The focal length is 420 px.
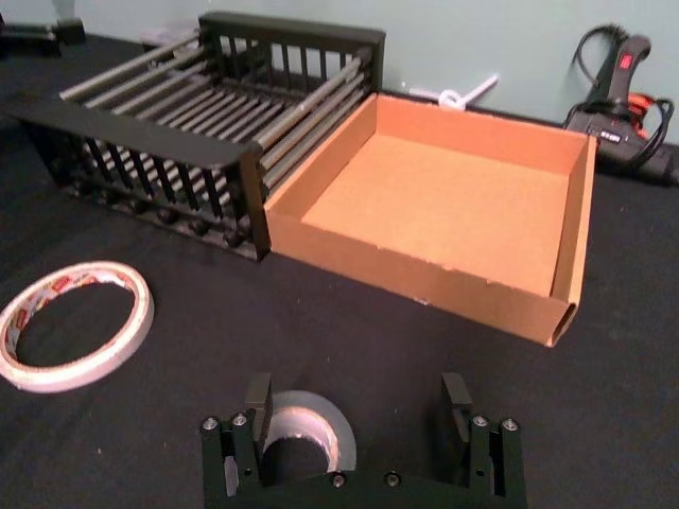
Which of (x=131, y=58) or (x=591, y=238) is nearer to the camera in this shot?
(x=591, y=238)

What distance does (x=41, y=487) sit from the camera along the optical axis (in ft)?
0.649

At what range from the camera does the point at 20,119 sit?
0.947 feet

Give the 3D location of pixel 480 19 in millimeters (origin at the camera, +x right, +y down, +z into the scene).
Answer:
(139, -243, 417)

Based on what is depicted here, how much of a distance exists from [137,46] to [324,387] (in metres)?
0.676

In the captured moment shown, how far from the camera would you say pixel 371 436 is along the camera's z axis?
0.211 meters

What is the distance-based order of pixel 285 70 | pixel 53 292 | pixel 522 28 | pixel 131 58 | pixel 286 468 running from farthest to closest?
pixel 131 58 > pixel 285 70 > pixel 522 28 > pixel 53 292 > pixel 286 468

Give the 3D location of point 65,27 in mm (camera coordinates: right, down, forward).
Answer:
(-229, -194, 342)

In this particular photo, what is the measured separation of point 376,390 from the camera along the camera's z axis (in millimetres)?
229

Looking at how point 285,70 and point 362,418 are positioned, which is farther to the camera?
point 285,70

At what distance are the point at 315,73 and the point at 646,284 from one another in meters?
0.438

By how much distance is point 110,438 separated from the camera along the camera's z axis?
0.700 feet

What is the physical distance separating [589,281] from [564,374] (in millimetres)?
82

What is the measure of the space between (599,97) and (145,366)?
420 mm

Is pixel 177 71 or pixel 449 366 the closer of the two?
pixel 449 366

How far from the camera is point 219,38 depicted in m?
0.460

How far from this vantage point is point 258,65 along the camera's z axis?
47.7 cm

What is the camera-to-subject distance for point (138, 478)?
0.654 ft

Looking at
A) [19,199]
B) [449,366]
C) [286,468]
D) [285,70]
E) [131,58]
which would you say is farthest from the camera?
[131,58]

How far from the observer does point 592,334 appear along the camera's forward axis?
251 mm

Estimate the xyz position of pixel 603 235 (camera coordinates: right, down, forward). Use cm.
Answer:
(19.8, -1.9, 31.4)

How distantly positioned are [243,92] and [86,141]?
0.209 m

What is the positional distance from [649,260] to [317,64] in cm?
43.0
